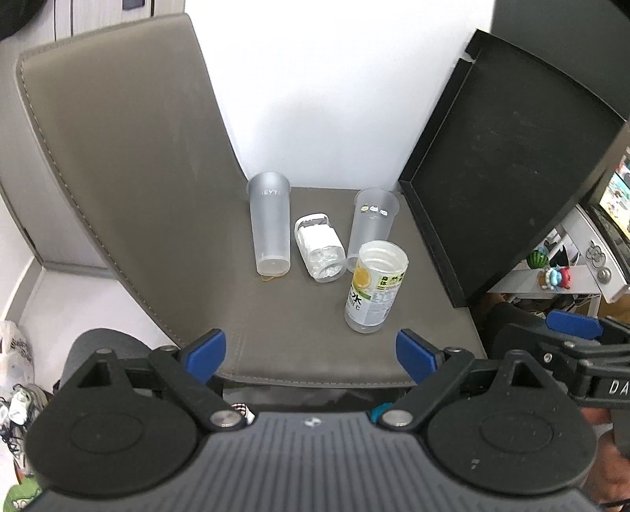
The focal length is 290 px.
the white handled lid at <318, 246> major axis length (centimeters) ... 11.2
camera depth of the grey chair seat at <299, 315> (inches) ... 16.3
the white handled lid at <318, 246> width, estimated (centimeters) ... 6.5
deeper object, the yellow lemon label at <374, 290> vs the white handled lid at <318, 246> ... white handled lid
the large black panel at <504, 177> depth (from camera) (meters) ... 0.375
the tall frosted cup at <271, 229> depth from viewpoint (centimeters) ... 45.4
